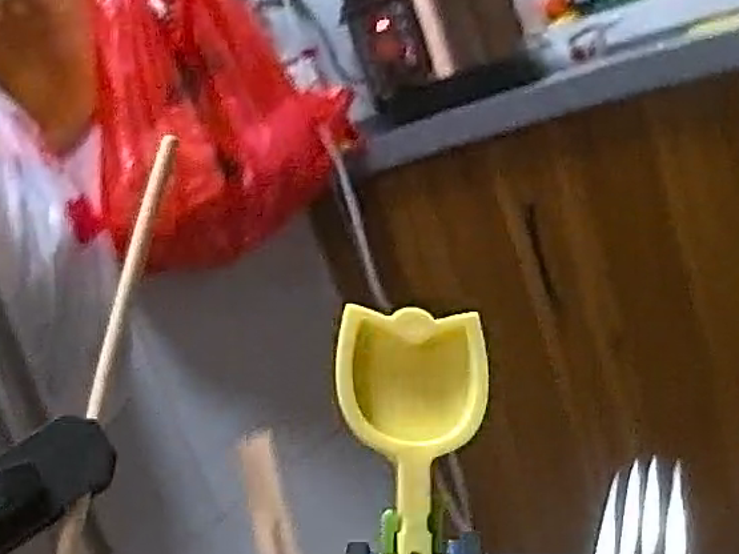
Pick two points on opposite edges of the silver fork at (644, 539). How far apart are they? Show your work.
True span ≈ 2.4 cm
Opposite edges: (595, 537), (687, 541)
Span in the image = √((687 − 595)² + (541 − 537)²) = 92 px
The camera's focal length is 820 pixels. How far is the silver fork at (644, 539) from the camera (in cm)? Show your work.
Depth = focal length × true span / span in the image = 820 × 2.4 / 92 = 21.4 cm
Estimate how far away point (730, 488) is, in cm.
106.5
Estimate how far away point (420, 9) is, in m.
1.140
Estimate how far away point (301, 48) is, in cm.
126.0
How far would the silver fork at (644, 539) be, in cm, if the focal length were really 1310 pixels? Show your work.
Depth = focal length × true span / span in the image = 1310 × 2.4 / 92 = 34.2 cm
